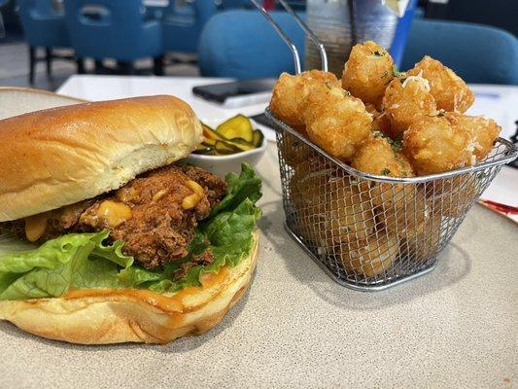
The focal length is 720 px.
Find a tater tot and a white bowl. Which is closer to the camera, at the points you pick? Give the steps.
Tater tot: at (385, 166), depth ≈ 37.8 cm
White bowl: at (228, 159), depth ≈ 46.4 cm
Depths: 37.8 < 46.4
Closer: tater tot
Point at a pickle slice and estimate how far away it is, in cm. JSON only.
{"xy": [236, 128], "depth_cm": 50.9}
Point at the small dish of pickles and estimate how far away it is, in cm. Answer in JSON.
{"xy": [228, 145], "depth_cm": 47.6}
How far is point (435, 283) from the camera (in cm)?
41.8
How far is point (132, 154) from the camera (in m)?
0.392
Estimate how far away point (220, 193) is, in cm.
43.2
